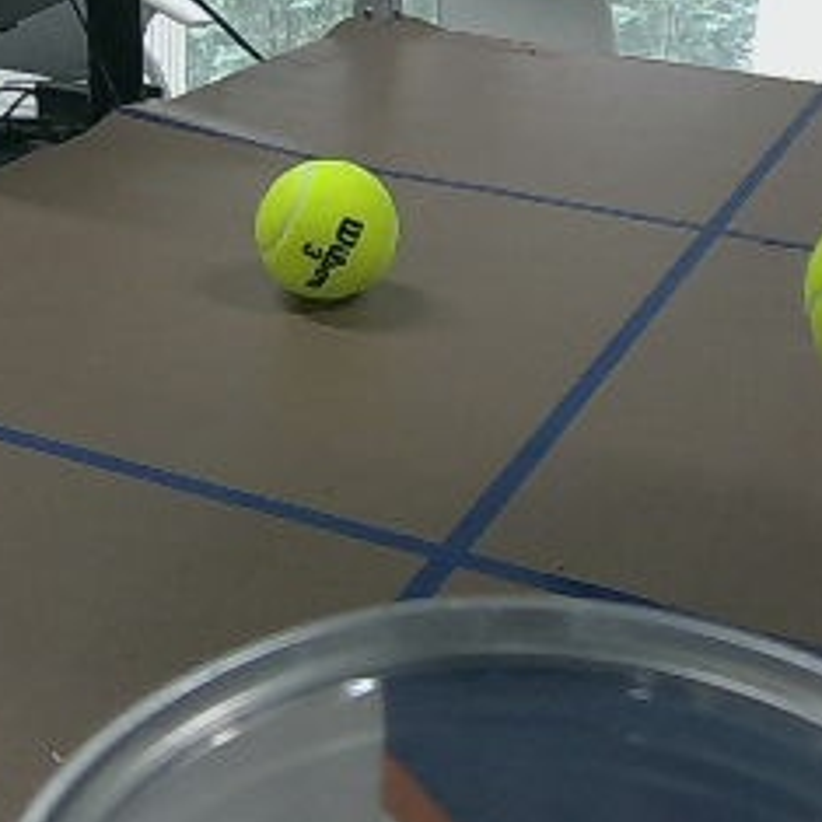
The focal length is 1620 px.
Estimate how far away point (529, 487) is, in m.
0.619
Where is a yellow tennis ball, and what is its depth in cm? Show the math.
Location: (330, 229)
Edges: (257, 229), (397, 229)
Apparent span = 397 - 257 = 140 px
True span: about 6.6 cm
Depth = focal length * true span / apparent span = 1620 * 6.6 / 140 = 76.4 cm
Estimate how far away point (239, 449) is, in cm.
63.4
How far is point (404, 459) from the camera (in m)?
0.635
